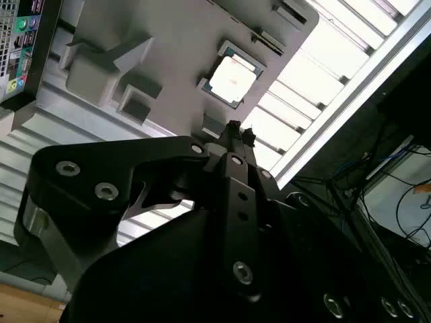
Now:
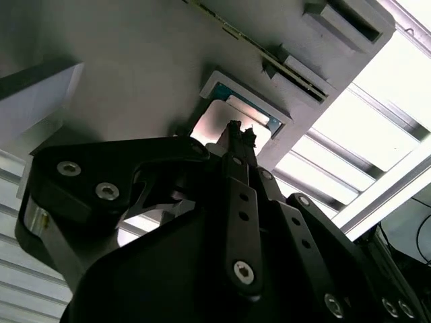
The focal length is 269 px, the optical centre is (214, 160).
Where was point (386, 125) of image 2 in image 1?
[323, 75]
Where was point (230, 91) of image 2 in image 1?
[234, 51]
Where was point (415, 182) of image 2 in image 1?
[345, 112]
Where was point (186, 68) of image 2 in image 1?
[210, 39]
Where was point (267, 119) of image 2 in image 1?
[254, 68]
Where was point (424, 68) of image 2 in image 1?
[340, 40]
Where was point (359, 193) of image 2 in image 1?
[312, 121]
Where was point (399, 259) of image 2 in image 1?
[382, 236]
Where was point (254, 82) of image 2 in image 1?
[247, 48]
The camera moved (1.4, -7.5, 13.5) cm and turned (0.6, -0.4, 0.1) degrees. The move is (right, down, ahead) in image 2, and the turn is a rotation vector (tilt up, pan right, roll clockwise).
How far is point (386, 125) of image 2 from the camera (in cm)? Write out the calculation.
Same point in image 1: (323, 75)
Lens distortion: small
Corrected for the turn = (323, 75) rotated by (-0.6, 0.4, -0.1) degrees = (325, 78)
Shift in x = 325 − 386 = -61 px
Pixels from centre = 325 − 214 = 111 px
Depth = (focal length × move right − pixels from centre × move ahead) ÷ shift = (269 × 1.4 − 111 × 13.5) ÷ (-61) = (376.6 − 1498.5) ÷ (-61) = -1121.9 ÷ (-61) = 18.4 cm
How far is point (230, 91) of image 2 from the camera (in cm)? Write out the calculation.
Same point in image 1: (234, 51)
Lens distortion: small
Corrected for the turn = (234, 51) rotated by (-0.6, 0.4, -0.1) degrees = (236, 54)
Shift in y = 54 − 91 = -37 px
Pixels from centre = 54 − 160 = -106 px
Depth = (focal length × move down − pixels from centre × move ahead) ÷ shift = (269 × (-7.5) − (-106) × 13.5) ÷ (-37) = (-2017.5 − (-1431)) ÷ (-37) = -586.5 ÷ (-37) = 15.9 cm
